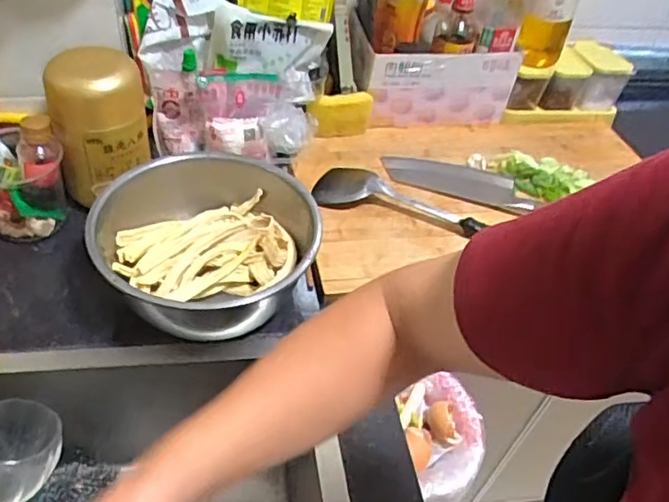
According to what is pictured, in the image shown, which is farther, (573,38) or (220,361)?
(573,38)

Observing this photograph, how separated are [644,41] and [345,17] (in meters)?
0.667

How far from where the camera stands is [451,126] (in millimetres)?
967

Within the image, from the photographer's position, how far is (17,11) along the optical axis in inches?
26.35

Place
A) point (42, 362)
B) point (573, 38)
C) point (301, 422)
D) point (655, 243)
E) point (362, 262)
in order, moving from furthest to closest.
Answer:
point (573, 38) → point (362, 262) → point (42, 362) → point (301, 422) → point (655, 243)

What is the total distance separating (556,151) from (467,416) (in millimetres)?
475

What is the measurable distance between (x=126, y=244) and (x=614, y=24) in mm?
946

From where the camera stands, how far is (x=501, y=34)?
0.890 metres

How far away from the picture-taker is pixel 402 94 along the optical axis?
909mm

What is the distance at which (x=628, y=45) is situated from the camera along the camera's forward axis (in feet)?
3.764

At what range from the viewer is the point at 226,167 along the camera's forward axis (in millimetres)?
734

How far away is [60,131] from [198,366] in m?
0.321

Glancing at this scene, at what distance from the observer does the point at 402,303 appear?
38.1cm

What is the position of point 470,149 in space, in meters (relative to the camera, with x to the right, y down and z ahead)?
(0.224, -0.168, 0.993)

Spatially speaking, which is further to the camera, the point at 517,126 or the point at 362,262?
the point at 517,126

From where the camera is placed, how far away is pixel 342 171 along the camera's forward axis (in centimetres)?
84.9

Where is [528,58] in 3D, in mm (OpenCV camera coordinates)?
(308, -308, 967)

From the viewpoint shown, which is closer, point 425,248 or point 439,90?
point 425,248

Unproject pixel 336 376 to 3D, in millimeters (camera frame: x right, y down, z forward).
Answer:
(1, 80, 377)

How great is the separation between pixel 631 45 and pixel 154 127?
0.906m

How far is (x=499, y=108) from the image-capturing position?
0.960 m

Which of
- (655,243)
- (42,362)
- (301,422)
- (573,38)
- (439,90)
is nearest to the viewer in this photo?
(655,243)

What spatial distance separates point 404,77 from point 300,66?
168 millimetres
